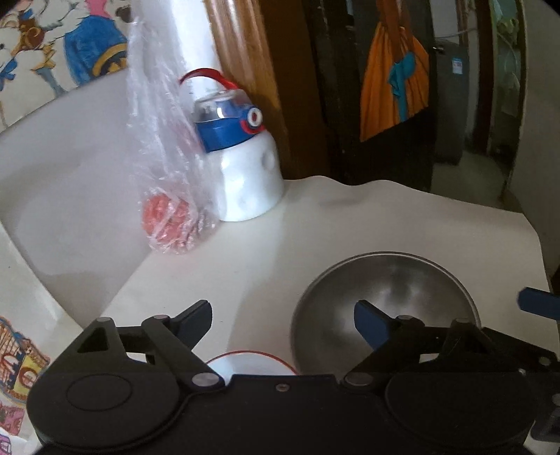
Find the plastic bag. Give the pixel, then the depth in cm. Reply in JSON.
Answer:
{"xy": [168, 175], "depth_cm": 24.4}

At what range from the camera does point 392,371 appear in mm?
62

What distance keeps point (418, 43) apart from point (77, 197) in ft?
3.75

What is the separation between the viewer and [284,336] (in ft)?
0.70

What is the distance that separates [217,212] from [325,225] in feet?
0.44

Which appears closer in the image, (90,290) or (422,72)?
(90,290)

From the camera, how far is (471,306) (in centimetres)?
14.1

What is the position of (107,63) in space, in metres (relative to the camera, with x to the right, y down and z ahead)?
(-0.217, -0.221, 0.213)

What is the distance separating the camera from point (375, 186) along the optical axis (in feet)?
1.12

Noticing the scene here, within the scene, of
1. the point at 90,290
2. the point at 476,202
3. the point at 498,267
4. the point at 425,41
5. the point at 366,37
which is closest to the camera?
the point at 498,267

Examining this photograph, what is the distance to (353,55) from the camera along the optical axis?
0.51 meters

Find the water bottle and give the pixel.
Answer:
(245, 175)

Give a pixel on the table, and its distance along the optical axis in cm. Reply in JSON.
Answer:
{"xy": [350, 224], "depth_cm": 29.9}

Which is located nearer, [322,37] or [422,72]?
[322,37]

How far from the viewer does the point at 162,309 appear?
0.26 m

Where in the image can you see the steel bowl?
(385, 305)

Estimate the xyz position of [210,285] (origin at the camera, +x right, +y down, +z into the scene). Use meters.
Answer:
(-0.077, 0.047, 0.273)

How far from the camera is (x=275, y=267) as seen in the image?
0.27 metres

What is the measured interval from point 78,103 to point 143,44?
4.15 inches

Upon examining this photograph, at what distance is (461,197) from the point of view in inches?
50.73

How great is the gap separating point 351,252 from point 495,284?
0.532 feet
